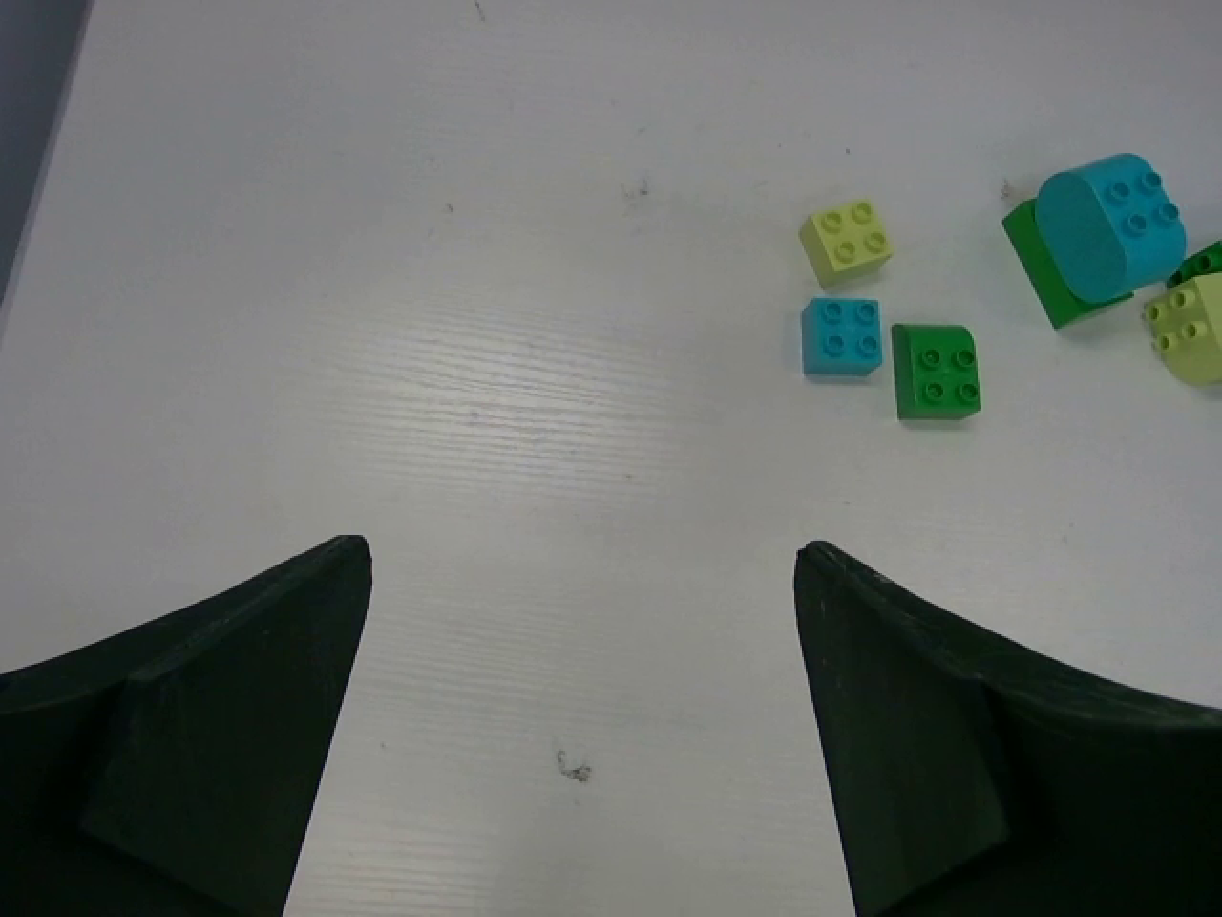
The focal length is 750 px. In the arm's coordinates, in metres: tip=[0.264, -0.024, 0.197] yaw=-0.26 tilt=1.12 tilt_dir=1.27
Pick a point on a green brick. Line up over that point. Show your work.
Green brick: at (1207, 262)
Going straight down, the gripper lands at: (559, 607)
Error right in the image ~ 0.307 m
Error up in the image ~ 0.163 m
Image right, in the arm's axes = (cos(yaw), sin(yaw)) = (cos(-0.26), sin(-0.26)) = (0.966, -0.257)
Image up, in the arm's axes = (-sin(yaw), cos(yaw)) = (0.257, 0.966)
Move = error right * image right + error up * image up = 0.307 * (0.966, -0.257) + 0.163 * (0.257, 0.966) = (0.338, 0.079) m
Goal = tip + move = (0.264, -0.024) + (0.338, 0.079) = (0.602, 0.055) m
Length of the move = sqrt(0.338**2 + 0.079**2) = 0.347 m
Lined up before moving (within 0.02 m)? 0.347 >= 0.02, so no
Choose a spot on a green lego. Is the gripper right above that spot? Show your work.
Green lego: at (936, 354)
Going straight down, the gripper lands at: (559, 607)
Error right in the image ~ 0.169 m
Error up in the image ~ 0.114 m
Image right, in the arm's axes = (cos(yaw), sin(yaw)) = (cos(-0.26), sin(-0.26)) = (0.966, -0.257)
Image up, in the arm's axes = (-sin(yaw), cos(yaw)) = (0.257, 0.966)
Move = error right * image right + error up * image up = 0.169 * (0.966, -0.257) + 0.114 * (0.257, 0.966) = (0.193, 0.067) m
Goal = tip + move = (0.264, -0.024) + (0.193, 0.067) = (0.457, 0.043) m
Length of the move = sqrt(0.193**2 + 0.067**2) = 0.204 m
Lined up (within 0.02 m)? 0.204 >= 0.02, so no
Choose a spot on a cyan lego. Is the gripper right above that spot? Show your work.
Cyan lego: at (1104, 214)
Going straight down, the gripper lands at: (559, 607)
Error right in the image ~ 0.230 m
Error up in the image ~ 0.165 m
Image right, in the arm's axes = (cos(yaw), sin(yaw)) = (cos(-0.26), sin(-0.26)) = (0.966, -0.257)
Image up, in the arm's axes = (-sin(yaw), cos(yaw)) = (0.257, 0.966)
Move = error right * image right + error up * image up = 0.230 * (0.966, -0.257) + 0.165 * (0.257, 0.966) = (0.265, 0.100) m
Goal = tip + move = (0.264, -0.024) + (0.265, 0.100) = (0.529, 0.076) m
Length of the move = sqrt(0.265**2 + 0.100**2) = 0.283 m
Lined up (within 0.02 m)? 0.283 >= 0.02, so no
